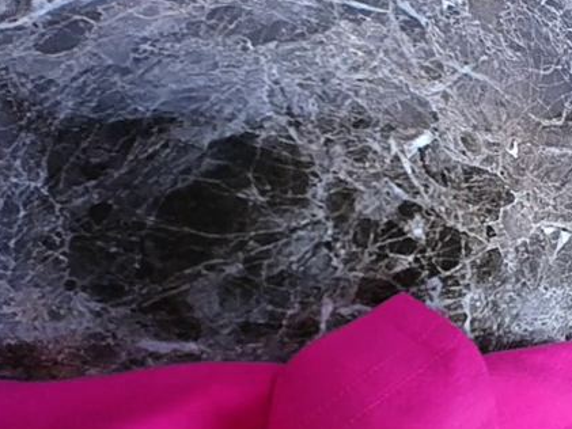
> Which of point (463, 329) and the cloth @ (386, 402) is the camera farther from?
Point (463, 329)
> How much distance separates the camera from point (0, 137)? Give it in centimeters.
10.8 centimeters
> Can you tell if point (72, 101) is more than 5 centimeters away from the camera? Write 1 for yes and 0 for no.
1
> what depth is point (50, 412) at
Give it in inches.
3.8 inches
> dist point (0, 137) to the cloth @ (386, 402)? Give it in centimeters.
12.3 centimeters
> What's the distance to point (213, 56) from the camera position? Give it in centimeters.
12.3 centimeters
